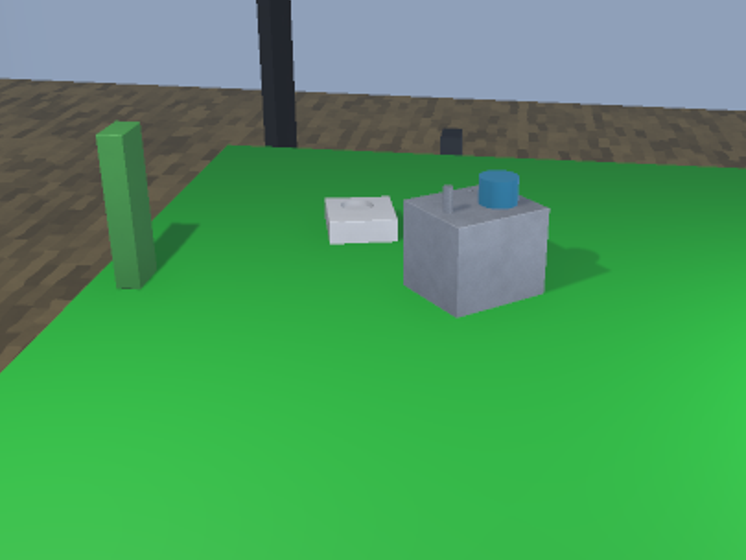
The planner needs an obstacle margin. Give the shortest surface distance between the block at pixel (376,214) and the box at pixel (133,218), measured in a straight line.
0.163 metres
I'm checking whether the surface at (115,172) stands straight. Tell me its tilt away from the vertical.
0°
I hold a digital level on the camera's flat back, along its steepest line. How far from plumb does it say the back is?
23°
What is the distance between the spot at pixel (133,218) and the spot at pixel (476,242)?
0.284 metres
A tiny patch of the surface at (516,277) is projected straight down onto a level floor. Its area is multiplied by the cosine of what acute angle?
90°
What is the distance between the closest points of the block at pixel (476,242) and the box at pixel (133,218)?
0.220 metres
